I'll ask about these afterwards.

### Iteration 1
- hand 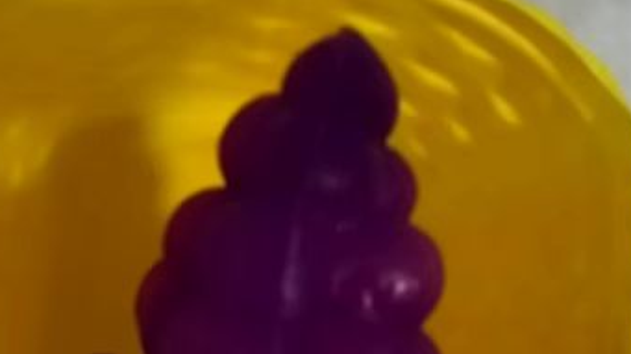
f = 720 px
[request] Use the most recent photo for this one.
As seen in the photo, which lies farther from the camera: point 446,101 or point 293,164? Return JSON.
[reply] {"result": "point 446,101"}

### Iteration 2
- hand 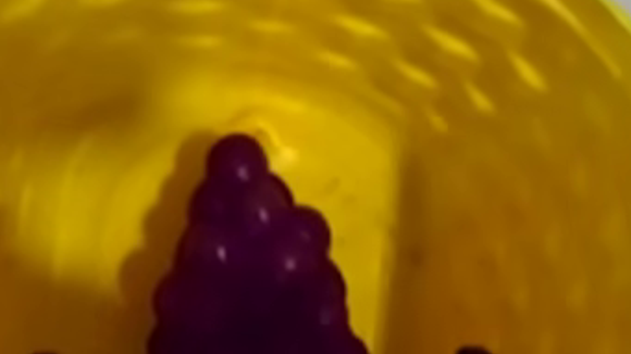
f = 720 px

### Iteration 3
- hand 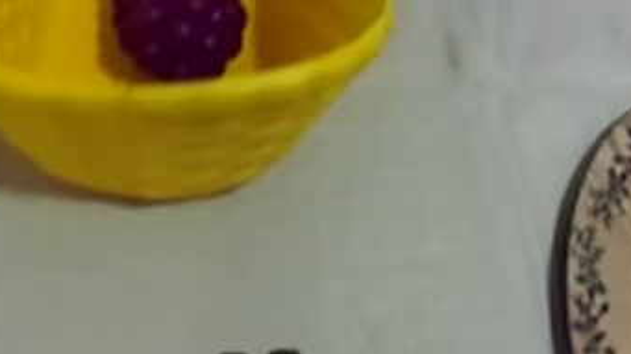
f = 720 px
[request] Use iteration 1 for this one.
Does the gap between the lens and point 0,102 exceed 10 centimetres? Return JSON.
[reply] {"result": true}
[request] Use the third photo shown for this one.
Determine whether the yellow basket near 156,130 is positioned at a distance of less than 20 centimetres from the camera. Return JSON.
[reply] {"result": false}

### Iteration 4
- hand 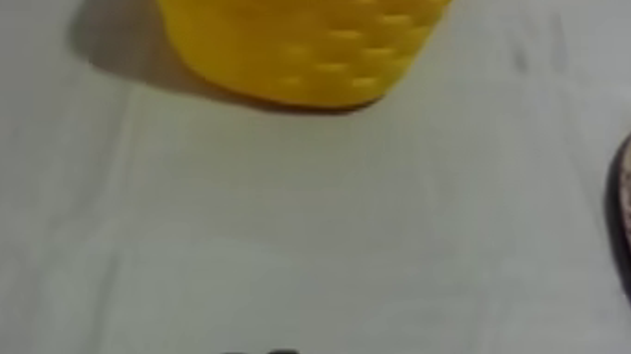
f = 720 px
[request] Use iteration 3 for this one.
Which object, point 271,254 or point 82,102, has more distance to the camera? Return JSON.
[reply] {"result": "point 271,254"}
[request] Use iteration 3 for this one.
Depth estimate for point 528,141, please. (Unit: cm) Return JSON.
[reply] {"result_cm": 39.6}
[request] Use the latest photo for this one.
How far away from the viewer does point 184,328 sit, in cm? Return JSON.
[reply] {"result_cm": 30.4}
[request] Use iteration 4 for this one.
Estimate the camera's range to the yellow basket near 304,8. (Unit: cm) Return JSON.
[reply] {"result_cm": 36.5}
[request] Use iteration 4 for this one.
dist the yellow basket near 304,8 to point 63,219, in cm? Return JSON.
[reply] {"result_cm": 16.2}
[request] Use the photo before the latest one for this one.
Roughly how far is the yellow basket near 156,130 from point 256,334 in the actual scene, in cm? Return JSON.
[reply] {"result_cm": 11.2}
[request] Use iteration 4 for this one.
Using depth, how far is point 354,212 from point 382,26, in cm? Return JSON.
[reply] {"result_cm": 10.1}
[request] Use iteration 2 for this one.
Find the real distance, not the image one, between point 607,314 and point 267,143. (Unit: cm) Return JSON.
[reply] {"result_cm": 13.0}
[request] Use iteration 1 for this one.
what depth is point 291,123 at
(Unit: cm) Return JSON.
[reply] {"result_cm": 11.3}
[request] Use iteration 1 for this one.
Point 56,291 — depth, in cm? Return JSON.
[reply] {"result_cm": 23.9}
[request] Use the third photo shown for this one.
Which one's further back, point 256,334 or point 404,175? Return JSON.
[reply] {"result": "point 404,175"}
